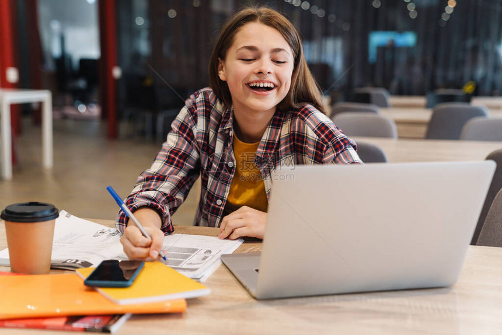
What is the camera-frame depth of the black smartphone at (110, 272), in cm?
87.7
